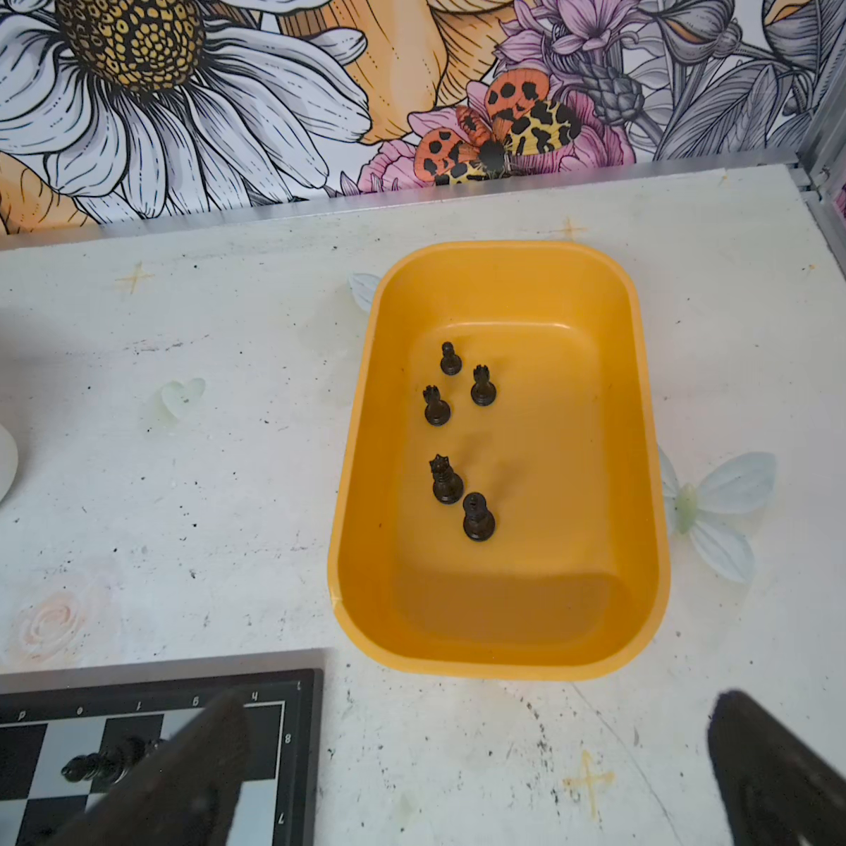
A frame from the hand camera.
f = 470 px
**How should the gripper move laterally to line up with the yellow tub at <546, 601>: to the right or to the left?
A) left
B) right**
B)

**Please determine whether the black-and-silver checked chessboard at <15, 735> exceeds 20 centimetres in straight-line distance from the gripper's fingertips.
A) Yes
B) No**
A)

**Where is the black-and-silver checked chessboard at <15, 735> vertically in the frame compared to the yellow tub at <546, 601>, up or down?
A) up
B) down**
B)

